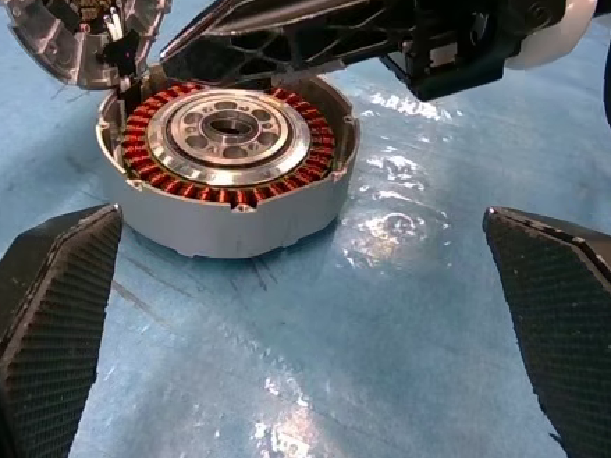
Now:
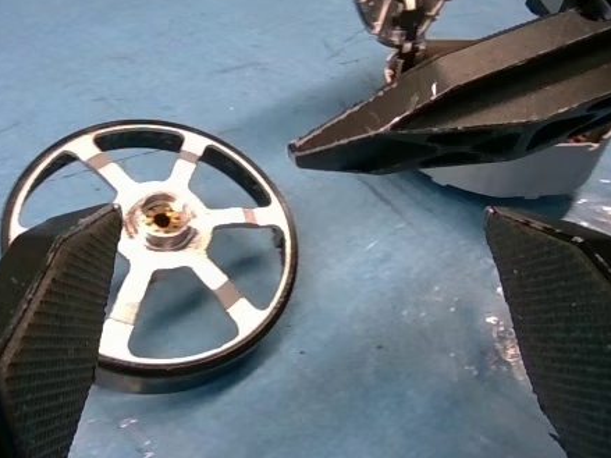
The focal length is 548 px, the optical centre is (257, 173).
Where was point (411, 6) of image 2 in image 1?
[117, 34]
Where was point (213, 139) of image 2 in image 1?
out of view
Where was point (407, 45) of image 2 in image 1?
[124, 82]
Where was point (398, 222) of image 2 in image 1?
[145, 321]
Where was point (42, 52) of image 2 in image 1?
out of view
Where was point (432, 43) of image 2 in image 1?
[157, 70]
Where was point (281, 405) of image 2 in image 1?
out of view
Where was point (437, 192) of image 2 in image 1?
[189, 263]
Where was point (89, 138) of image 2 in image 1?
out of view
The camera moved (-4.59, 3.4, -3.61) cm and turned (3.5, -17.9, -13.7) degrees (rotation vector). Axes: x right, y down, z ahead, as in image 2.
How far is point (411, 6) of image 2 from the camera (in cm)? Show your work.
Same point in image 1: (117, 34)
Lens distortion: small
Corrected for the turn = (117, 34) rotated by (-3.5, 17.9, 13.7) degrees = (322, 64)
Parallax in x = 322 − 411 = -89 px
Pixels from centre = 322 − 257 = 65 px
Depth = (focal length × move right − pixels from centre × move ahead) ÷ parallax = (548 × (-4.59) − 65 × (-3.61)) ÷ (-89) = (-2515.32 − (-234.65)) ÷ (-89) = -2280.67 ÷ (-89) = 25.6 cm
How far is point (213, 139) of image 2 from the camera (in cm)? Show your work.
Same point in image 1: out of view, so can't triangulate
Estimated depth ≈ 18.2 cm
